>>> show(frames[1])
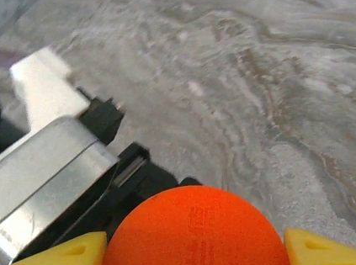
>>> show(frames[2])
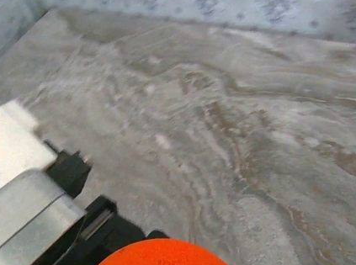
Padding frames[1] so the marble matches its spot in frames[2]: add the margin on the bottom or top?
Top
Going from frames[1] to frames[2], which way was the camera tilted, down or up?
Up
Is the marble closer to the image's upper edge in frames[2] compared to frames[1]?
No
